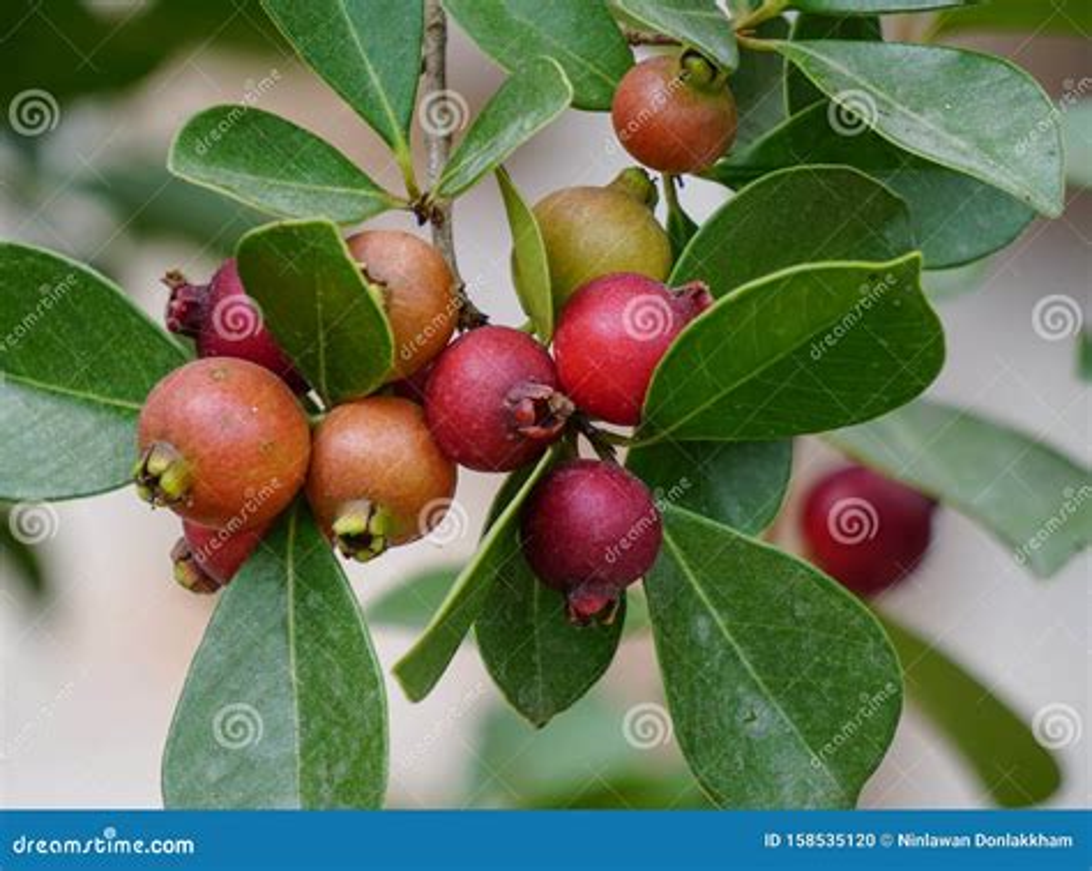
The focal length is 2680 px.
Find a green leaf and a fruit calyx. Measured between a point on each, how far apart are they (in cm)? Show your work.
Green leaf: at (908, 176), depth ≈ 51.0 cm
Fruit calyx: at (537, 411), depth ≈ 45.6 cm
Gap in the image plane ≈ 8.4 cm
Depth gap = 51.0 - 45.6 = 5.4 cm
Total distance = sqrt(gap in the image plane^2 + depth gap^2) = sqrt(8.4^2 + 5.4^2) = 10.0 cm
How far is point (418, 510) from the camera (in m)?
0.459
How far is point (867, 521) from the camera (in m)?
0.658
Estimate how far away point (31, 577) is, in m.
0.679
